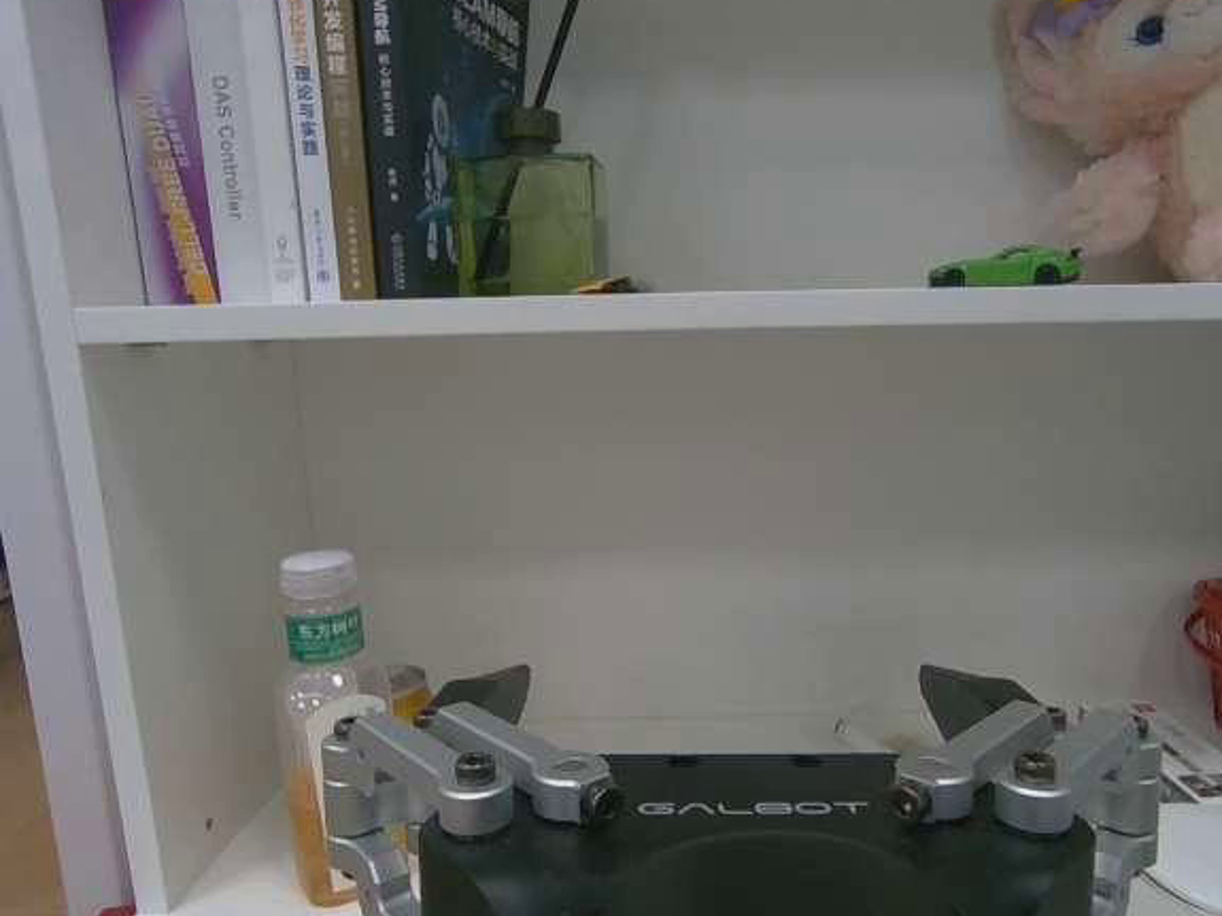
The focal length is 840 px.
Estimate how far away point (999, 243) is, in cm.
64.2
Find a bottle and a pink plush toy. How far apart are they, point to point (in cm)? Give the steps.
Bottle: pixel (532, 202), depth ≈ 51.5 cm
Pink plush toy: pixel (1201, 79), depth ≈ 53.1 cm
Difference across the image ≈ 43.4 cm
Depth difference = 53.1 - 51.5 = 1.6 cm
Straight-line distance = sqrt(difference across the image^2 + depth difference^2) = sqrt(43.4^2 + 1.6^2) = 43.4 cm
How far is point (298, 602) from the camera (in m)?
0.466
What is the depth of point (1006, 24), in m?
0.604
